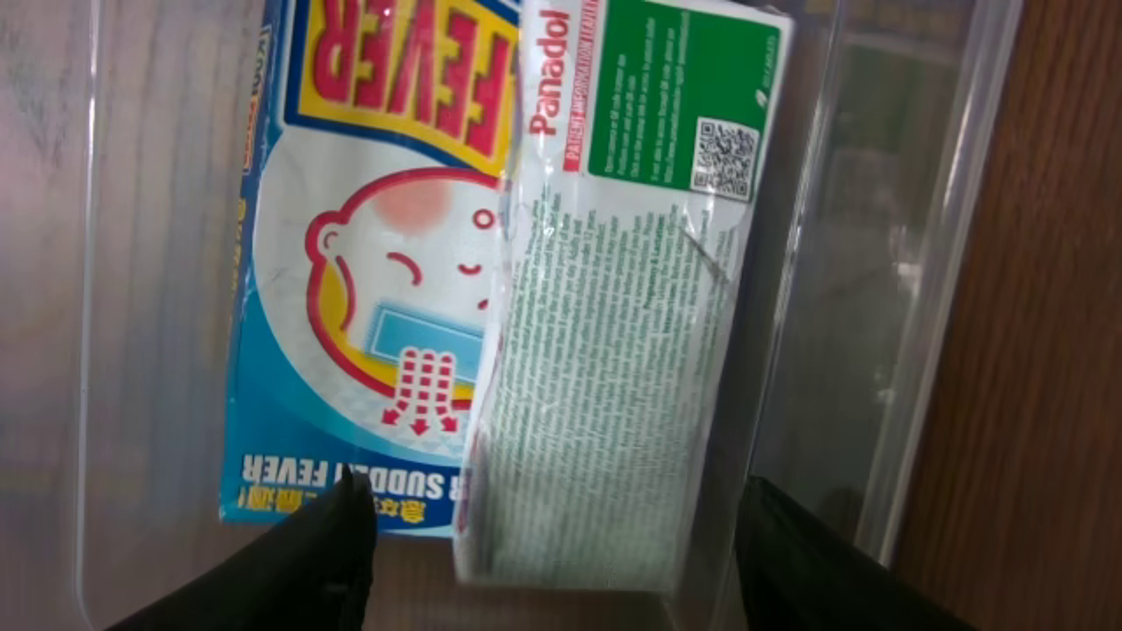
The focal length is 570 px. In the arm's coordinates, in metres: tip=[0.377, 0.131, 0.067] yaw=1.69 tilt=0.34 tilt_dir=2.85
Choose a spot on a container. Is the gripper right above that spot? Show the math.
Container: at (127, 76)
Spot straight below the gripper: (520, 396)
Gap right in the image: about -0.105 m
Gap up in the image: about 0.090 m
Image right, in the arm's axes = (cos(yaw), sin(yaw)) = (cos(1.69), sin(1.69)) = (-0.119, 0.993)
Image up, in the arm's axes = (-sin(yaw), cos(yaw)) = (-0.993, -0.119)
Move = gap right * image right + gap up * image up = -0.105 * (-0.119, 0.993) + 0.090 * (-0.993, -0.119) = (-0.077, -0.115) m
Target = tip + move = (0.377, 0.131) + (-0.077, -0.115) = (0.300, 0.016) m
Distance to move = sqrt((-0.077)^2 + (-0.115)^2) = 0.138 m
Lined up (within 0.02 m)? 0.138 >= 0.02, so no
